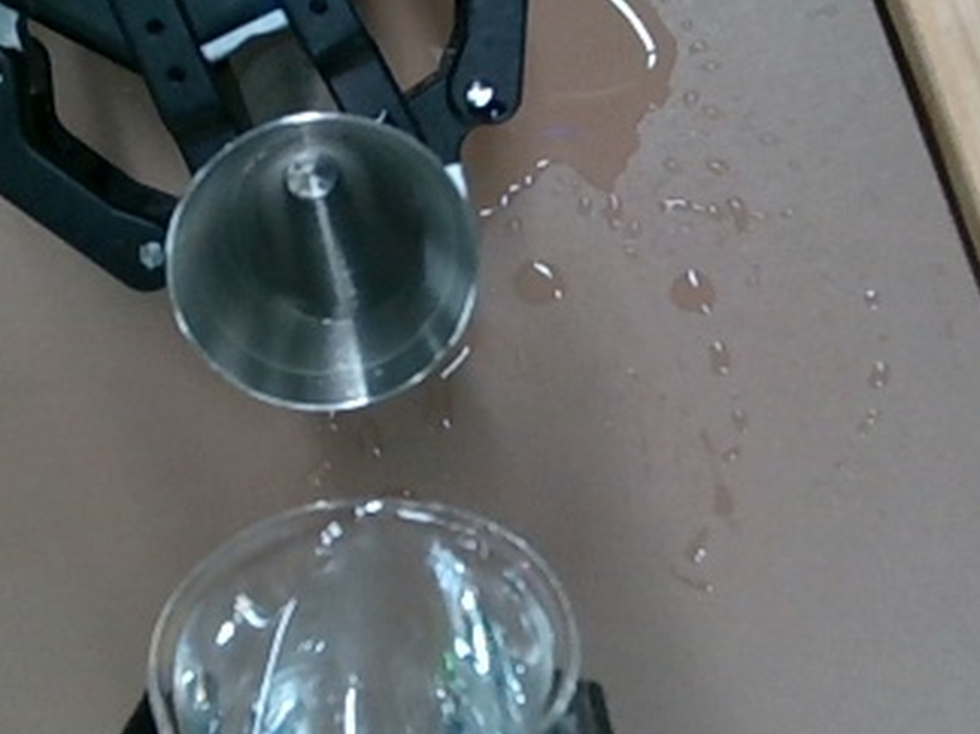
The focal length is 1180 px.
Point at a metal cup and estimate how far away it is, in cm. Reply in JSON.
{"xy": [323, 262], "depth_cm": 16.8}
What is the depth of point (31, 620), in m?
0.338
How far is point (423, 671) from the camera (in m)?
0.151
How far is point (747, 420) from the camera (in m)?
0.309
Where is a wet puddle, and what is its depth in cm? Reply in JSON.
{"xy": [590, 86], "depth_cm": 29.9}
